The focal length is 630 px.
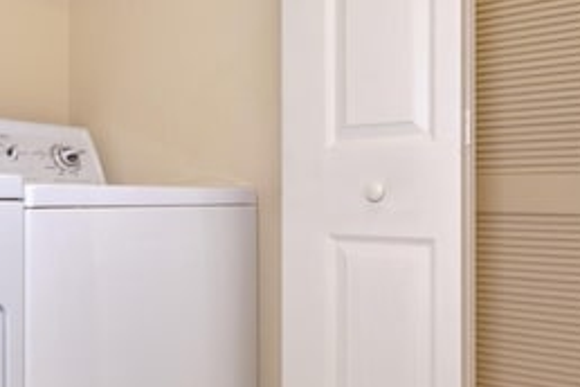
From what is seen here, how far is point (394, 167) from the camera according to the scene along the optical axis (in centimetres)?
127

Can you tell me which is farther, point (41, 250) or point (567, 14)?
point (567, 14)

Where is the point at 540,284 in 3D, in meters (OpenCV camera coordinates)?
(0.87, 0.33, 2.40)

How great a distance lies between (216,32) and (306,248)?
0.63 metres

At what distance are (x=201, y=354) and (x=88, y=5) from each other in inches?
44.6

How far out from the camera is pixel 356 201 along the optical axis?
1.31m

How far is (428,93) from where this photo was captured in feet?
4.08

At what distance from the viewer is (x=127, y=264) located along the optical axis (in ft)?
3.77

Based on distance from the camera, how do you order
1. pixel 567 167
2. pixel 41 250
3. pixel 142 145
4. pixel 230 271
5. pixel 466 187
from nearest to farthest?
1. pixel 41 250
2. pixel 466 187
3. pixel 230 271
4. pixel 142 145
5. pixel 567 167

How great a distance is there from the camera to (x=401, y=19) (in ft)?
4.16

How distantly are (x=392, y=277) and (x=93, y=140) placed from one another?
991 mm

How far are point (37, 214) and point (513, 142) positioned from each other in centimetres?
192

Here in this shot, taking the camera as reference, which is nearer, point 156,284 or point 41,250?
point 41,250

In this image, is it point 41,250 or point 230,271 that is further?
point 230,271

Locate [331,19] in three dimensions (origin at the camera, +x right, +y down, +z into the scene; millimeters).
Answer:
(77, -365, 1352)

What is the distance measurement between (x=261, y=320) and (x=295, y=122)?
1.66ft

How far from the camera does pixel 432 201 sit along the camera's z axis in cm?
123

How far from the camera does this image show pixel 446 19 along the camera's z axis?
1220 mm

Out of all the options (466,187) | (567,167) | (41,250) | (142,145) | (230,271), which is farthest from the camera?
(567,167)

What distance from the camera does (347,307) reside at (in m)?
1.33

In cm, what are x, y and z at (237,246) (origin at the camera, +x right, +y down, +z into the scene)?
(-13, 13, 147)

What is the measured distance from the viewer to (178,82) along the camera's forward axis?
167 centimetres

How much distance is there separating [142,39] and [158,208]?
0.69m
